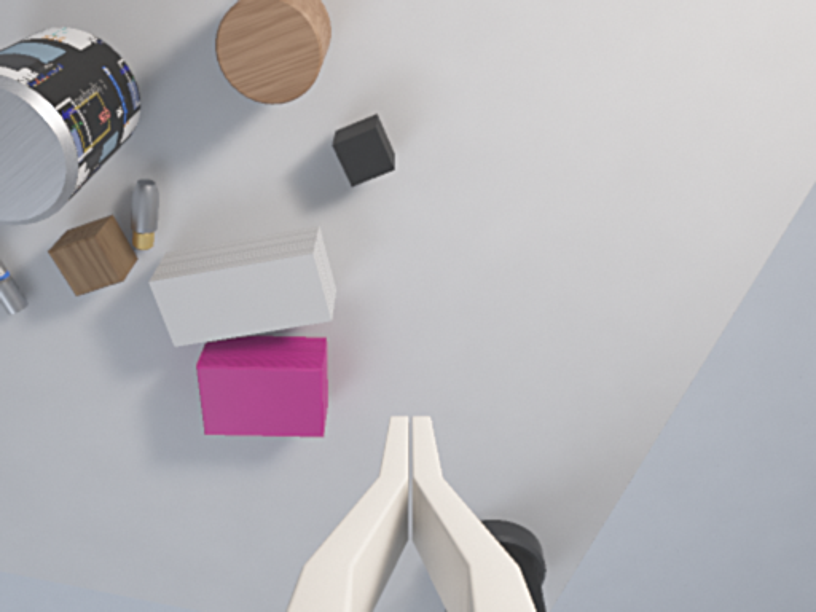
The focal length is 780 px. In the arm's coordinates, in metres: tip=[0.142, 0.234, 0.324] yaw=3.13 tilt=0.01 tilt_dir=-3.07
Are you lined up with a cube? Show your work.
Cube: at (364, 150)
Where the gripper would land: (404, 89)
Error right in the picture ≈ -0.023 m
Error up in the picture ≈ -0.028 m
Picture right, in the arm's axes = (cos(yaw), sin(yaw)) = (cos(3.13), sin(3.13)) = (-1.000, 0.012)
Picture up, in the arm's axes = (-sin(yaw), cos(yaw)) = (-0.012, -1.000)
Move = error right * picture right + error up * picture up = -0.023 * (-1.000, 0.012) + (-0.028) * (-0.012, -1.000) = (0.023, 0.028) m
New position = tip + move = (0.142, 0.234) + (0.023, 0.028) = (0.165, 0.262) m
Length of the move = sqrt(0.023^2 + 0.028^2) = 0.036 m
Lined up (within 0.02 m)? 0.036 >= 0.02, so no
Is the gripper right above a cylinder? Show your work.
Cylinder: at (273, 48)
Where the gripper would land: (404, 89)
Error right in the picture ≈ -0.064 m
Error up in the picture ≈ 0.035 m
Picture right, in the arm's axes = (cos(yaw), sin(yaw)) = (cos(3.13), sin(3.13)) = (-1.000, 0.012)
Picture up, in the arm's axes = (-sin(yaw), cos(yaw)) = (-0.012, -1.000)
Move = error right * picture right + error up * picture up = -0.064 * (-1.000, 0.012) + 0.035 * (-0.012, -1.000) = (0.064, -0.036) m
New position = tip + move = (0.142, 0.234) + (0.064, -0.036) = (0.206, 0.198) m
Length of the move = sqrt(0.064^2 + (-0.036)^2) = 0.073 m
Lined up (within 0.02 m)? 0.073 >= 0.02, so no
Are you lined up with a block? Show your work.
Block: at (244, 287)
Where the gripper would land: (404, 89)
Error right in the picture ≈ -0.097 m
Error up in the picture ≈ -0.110 m
Picture right, in the arm's axes = (cos(yaw), sin(yaw)) = (cos(3.13), sin(3.13)) = (-1.000, 0.012)
Picture up, in the arm's axes = (-sin(yaw), cos(yaw)) = (-0.012, -1.000)
Move = error right * picture right + error up * picture up = -0.097 * (-1.000, 0.012) + (-0.110) * (-0.012, -1.000) = (0.098, 0.109) m
New position = tip + move = (0.142, 0.234) + (0.098, 0.109) = (0.240, 0.343) m
Length of the move = sqrt(0.098^2 + 0.109^2) = 0.147 m
Lined up (within 0.02 m)? 0.147 >= 0.02, so no
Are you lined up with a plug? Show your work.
Plug: at (144, 214)
Where the gripper would land: (404, 89)
Error right in the picture ≈ -0.158 m
Error up in the picture ≈ -0.072 m
Picture right, in the arm's axes = (cos(yaw), sin(yaw)) = (cos(3.13), sin(3.13)) = (-1.000, 0.012)
Picture up, in the arm's axes = (-sin(yaw), cos(yaw)) = (-0.012, -1.000)
Move = error right * picture right + error up * picture up = -0.158 * (-1.000, 0.012) + (-0.072) * (-0.012, -1.000) = (0.159, 0.070) m
New position = tip + move = (0.142, 0.234) + (0.159, 0.070) = (0.301, 0.304) m
Length of the move = sqrt(0.159^2 + 0.070^2) = 0.174 m
Lined up (within 0.02 m)? 0.174 >= 0.02, so no
